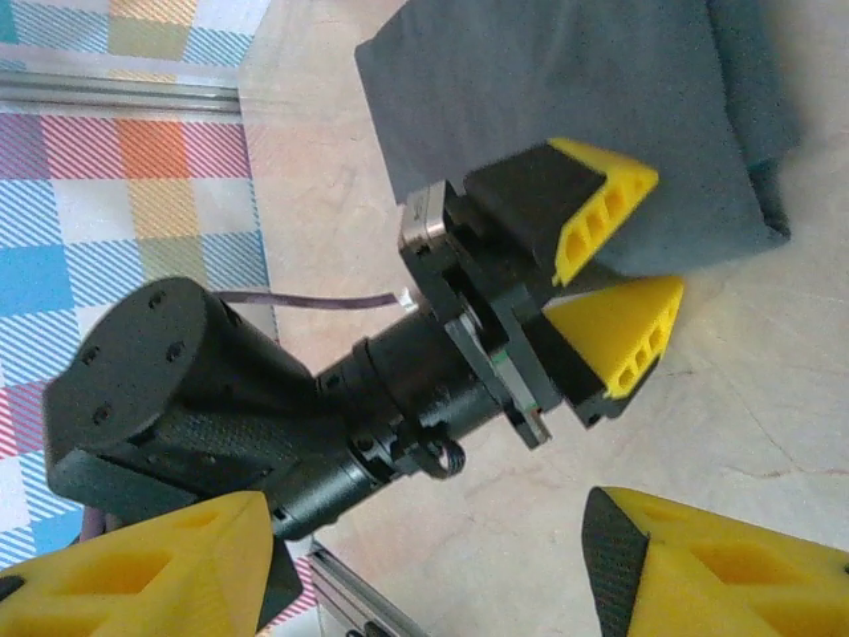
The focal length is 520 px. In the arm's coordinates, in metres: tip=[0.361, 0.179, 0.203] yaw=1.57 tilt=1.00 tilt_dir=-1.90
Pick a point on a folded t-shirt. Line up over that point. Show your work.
Folded t-shirt: pixel (571, 80)
Spot straight below the gripper: (837, 356)
Error right in the image ≈ -0.119 m
Error up in the image ≈ 0.121 m
Image right, in the arm's axes = (cos(yaw), sin(yaw)) = (cos(1.57), sin(1.57)) = (0.001, 1.000)
Image up, in the arm's axes = (-sin(yaw), cos(yaw)) = (-1.000, 0.001)
Move = error right × image right + error up × image up = -0.119 × (0.001, 1.000) + 0.121 × (-1.000, 0.001) = (-0.121, -0.119) m
New position = tip + move = (0.361, 0.179) + (-0.121, -0.119) = (0.240, 0.060) m
Length of the move = √((-0.121)² + (-0.119)²) = 0.170 m
Lined up to begin with (within 0.02 m)? 0.170 ≥ 0.02, so no
